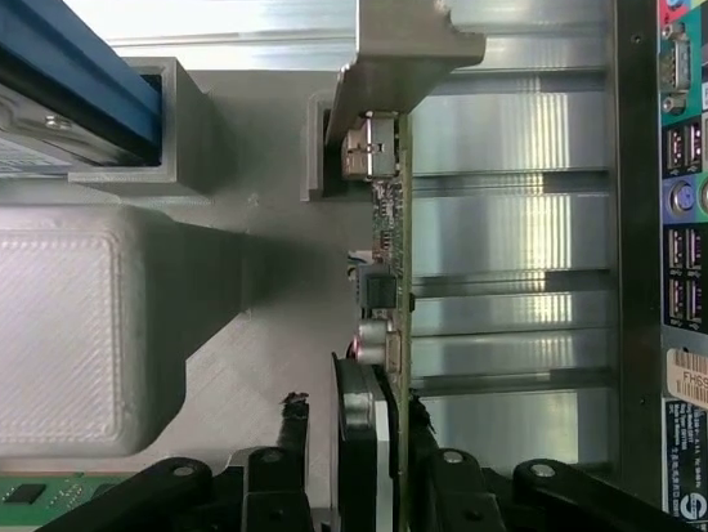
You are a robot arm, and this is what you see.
Between pixel (434, 298) and pixel (516, 378), how far is it, in cm? Leave out the unit.

4.6

I'd like the distance from the camera to pixel (434, 298). I need it in cm. Leave out the unit.

20.3

distance camera pixel (568, 483)
I need it in cm. Leave out the unit.

9.7

Estimate how far from the lens pixel (349, 229) is. I need it in cm. Leave out the unit.

19.5

Which has more distance from the camera: pixel (291, 249) or pixel (27, 305)?

pixel (291, 249)

